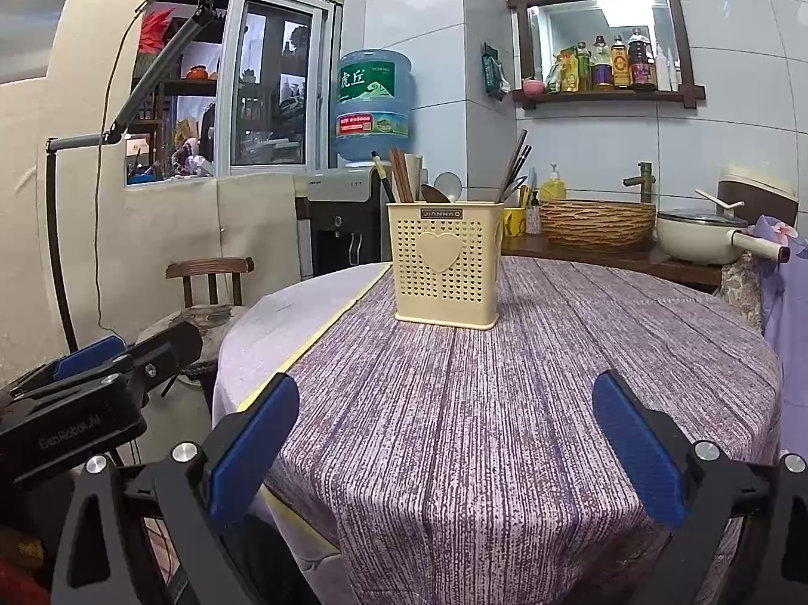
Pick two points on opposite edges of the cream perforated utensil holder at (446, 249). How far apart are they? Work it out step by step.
Physical span ≈ 13.2 cm
Edge pixels: (392, 265), (497, 265)
Span in the image = 497 - 392 = 105 px
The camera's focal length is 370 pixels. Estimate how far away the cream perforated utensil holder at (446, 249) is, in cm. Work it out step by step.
Distance from the camera = focal length · physical span / span in the image = 370 · 13.2 / 105 = 46.5 cm
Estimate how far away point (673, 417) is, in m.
0.24
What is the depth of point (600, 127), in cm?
124.1
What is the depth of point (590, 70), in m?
1.15
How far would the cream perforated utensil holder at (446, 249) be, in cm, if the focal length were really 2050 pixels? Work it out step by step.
Distance from the camera = focal length · physical span / span in the image = 2050 · 13.2 / 105 = 257.7 cm
